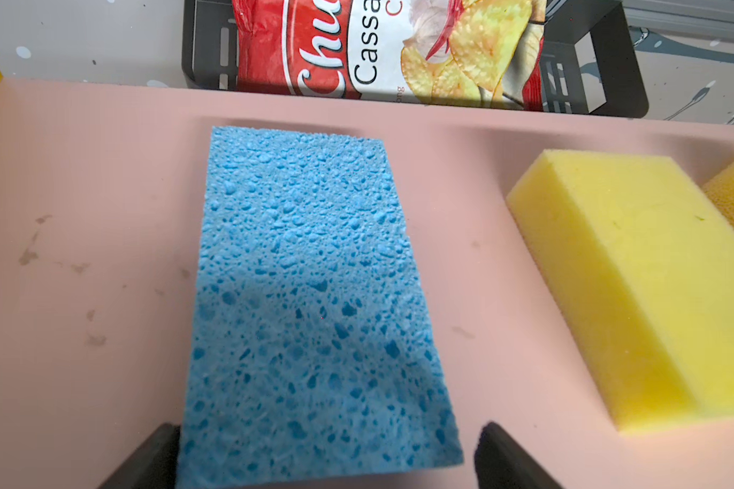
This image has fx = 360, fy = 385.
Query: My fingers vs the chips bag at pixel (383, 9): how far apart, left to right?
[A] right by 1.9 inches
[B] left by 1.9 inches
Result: A
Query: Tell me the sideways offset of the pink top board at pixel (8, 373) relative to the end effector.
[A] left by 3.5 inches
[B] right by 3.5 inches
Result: A
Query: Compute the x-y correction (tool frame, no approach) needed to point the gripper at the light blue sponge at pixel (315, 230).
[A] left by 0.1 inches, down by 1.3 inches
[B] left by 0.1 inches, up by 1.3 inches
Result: B
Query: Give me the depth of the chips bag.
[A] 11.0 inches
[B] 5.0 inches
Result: A
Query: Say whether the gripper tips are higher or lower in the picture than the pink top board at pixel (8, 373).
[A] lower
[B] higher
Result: A
